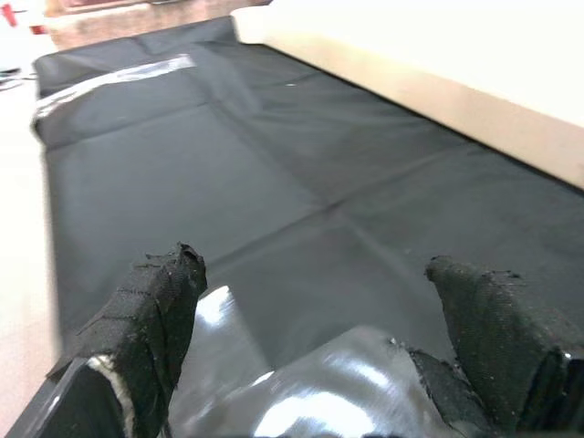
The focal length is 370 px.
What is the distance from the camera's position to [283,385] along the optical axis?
0.473 feet

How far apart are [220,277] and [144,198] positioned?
9.5 cm

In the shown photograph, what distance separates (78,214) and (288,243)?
144mm

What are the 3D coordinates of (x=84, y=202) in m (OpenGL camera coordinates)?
(-0.144, 0.012, -0.251)

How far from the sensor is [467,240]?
0.195 meters

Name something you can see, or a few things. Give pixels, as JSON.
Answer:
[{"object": "crumpled clear plastic wrap", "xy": [310, 391]}]

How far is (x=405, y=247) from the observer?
19.6 centimetres

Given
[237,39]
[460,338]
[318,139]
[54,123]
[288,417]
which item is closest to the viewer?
[460,338]

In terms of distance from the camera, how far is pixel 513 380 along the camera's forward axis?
0.068m

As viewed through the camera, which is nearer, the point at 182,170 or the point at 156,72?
the point at 182,170

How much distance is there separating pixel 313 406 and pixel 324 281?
0.200 ft

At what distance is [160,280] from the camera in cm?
7.8

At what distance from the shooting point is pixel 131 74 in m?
0.408

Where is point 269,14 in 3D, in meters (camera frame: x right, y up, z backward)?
(-0.032, 0.254, -0.453)

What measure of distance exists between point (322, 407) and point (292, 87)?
0.298 m

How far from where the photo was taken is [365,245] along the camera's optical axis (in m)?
0.200

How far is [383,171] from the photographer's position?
249 millimetres

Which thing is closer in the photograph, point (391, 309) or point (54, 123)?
point (391, 309)
